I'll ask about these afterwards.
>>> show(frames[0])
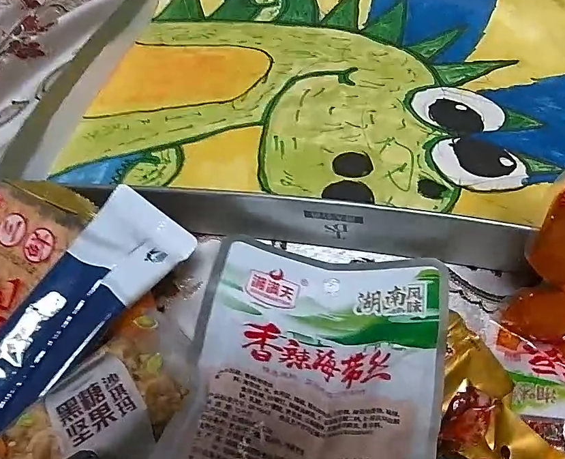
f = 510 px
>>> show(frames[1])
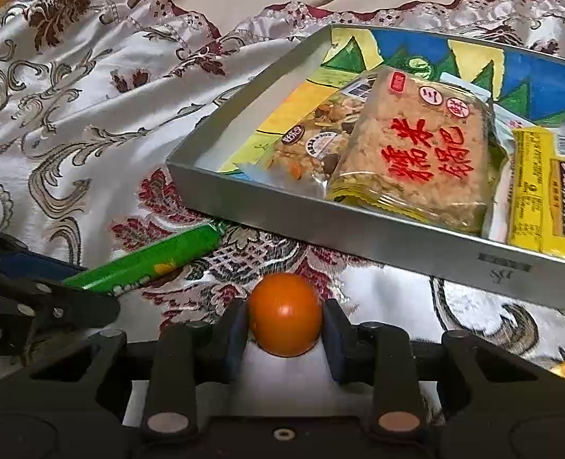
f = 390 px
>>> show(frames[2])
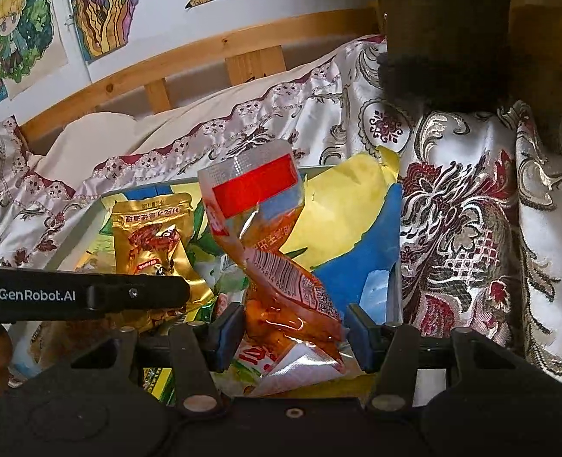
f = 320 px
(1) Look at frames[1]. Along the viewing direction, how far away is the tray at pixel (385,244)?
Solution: 177 millimetres
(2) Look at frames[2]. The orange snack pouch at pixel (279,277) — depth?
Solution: 127 millimetres
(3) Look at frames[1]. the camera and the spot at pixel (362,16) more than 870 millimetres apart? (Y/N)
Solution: N
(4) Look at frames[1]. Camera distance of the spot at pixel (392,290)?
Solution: 179 millimetres
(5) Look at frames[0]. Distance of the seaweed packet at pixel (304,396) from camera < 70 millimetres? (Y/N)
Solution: N
